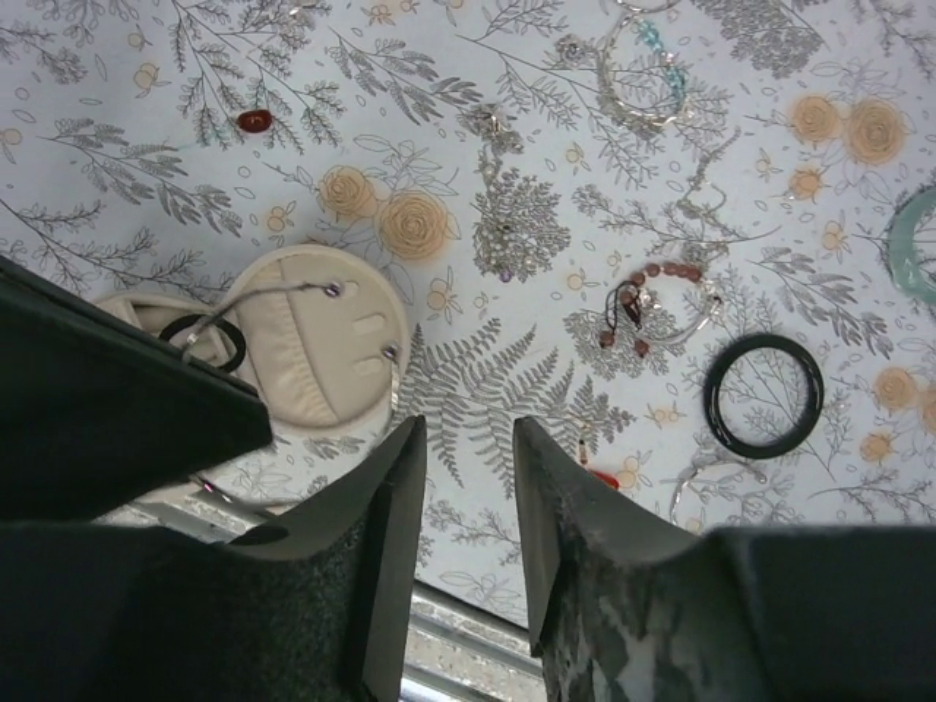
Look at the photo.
**How far ahead of the fingertips, along the approach axis, is the reddish bead at (258, 120) in meters?**
Approx. 0.211 m.

**hand lined up w/ the reddish bead at (258, 120) to within 0.05 m?**
No.

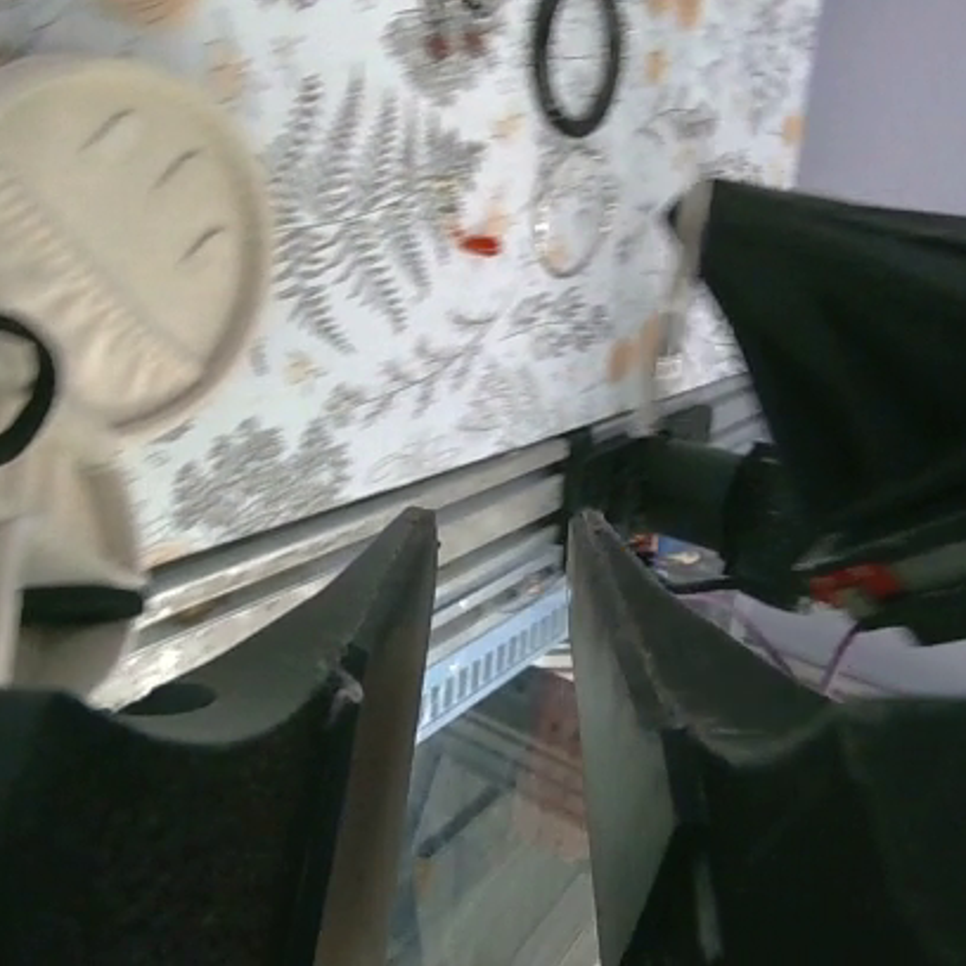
**How far ahead of the fingertips, along the approach axis, is the cream round jewelry box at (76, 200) in meters?**
Approx. 0.108 m.

**hand lined up w/ the cream round jewelry box to within 0.049 m?**
No.

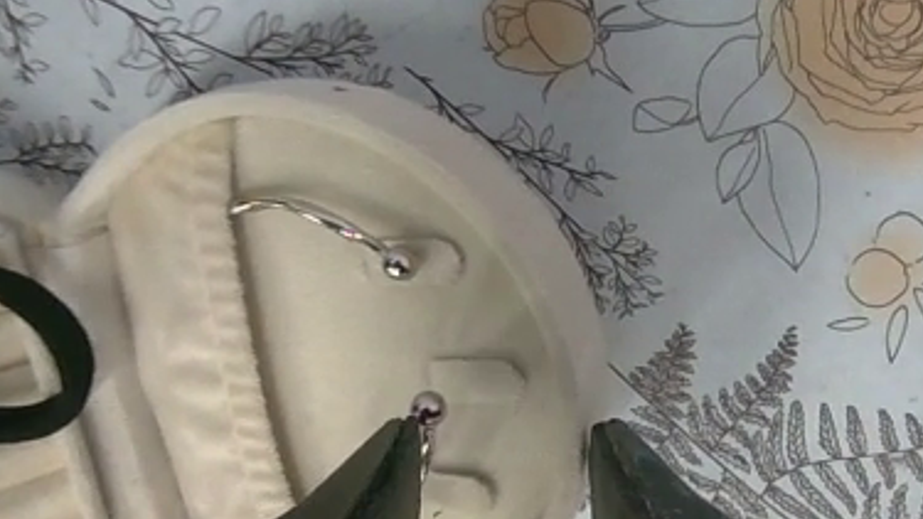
**How far ahead of the fingertips, along the approach axis, is the cream round jewelry box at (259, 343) in meters?**
Approx. 0.024 m.

**hand lined up w/ the cream round jewelry box to within 0.03 m?**
No.

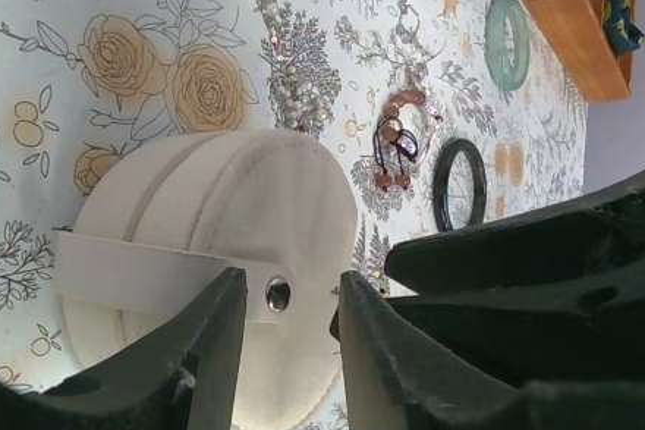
**How far ahead of the fingertips, along the approach axis, is the cream round jewelry box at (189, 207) in meters?**
Approx. 0.018 m.

**hand lined up w/ the cream round jewelry box to within 0.04 m?**
Yes.

